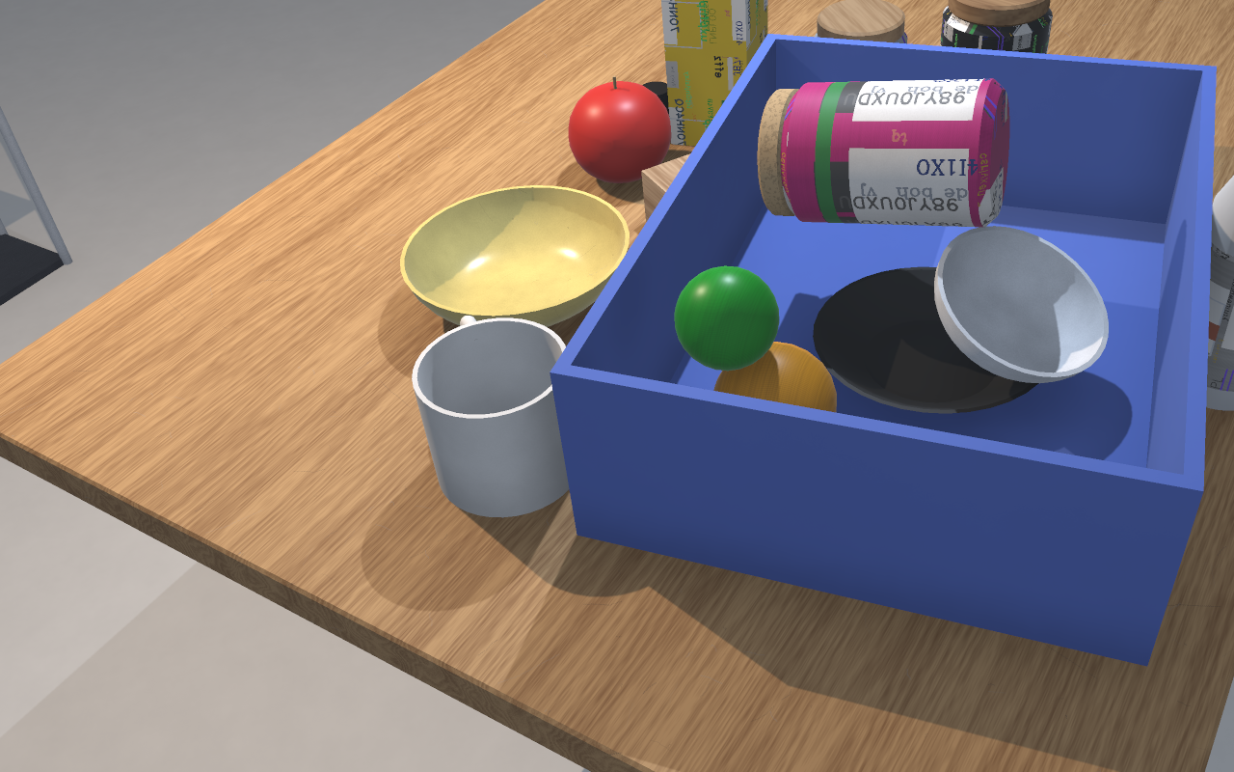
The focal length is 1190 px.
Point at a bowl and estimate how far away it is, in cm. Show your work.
Position in the image: (1019, 305)
Opposite edges: (937, 265), (1104, 349)
Span in pixels = sqrt((1104 - 937)**2 + (349 - 265)**2) = 187 px
Physical span ~ 10.6 cm
Depth = focal length * physical span / span in pixels = 1190 * 10.6 / 187 = 67.5 cm
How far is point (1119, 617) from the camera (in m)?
0.559
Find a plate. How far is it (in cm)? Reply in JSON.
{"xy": [903, 347], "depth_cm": 76.0}
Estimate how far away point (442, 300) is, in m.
0.835
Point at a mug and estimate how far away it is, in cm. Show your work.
Position in the image: (498, 445)
Opposite edges: (487, 319), (492, 517)
Span in pixels = sqrt((492 - 487)**2 + (517 - 319)**2) = 198 px
Physical span ~ 11.7 cm
Depth = focal length * physical span / span in pixels = 1190 * 11.7 / 198 = 70.3 cm
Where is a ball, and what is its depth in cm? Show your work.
Position in the image: (726, 317)
Opposite edges: (727, 266), (727, 370)
Span in pixels = 370 - 266 = 104 px
Physical span ~ 5.5 cm
Depth = focal length * physical span / span in pixels = 1190 * 5.5 / 104 = 62.9 cm
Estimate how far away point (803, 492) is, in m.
0.583
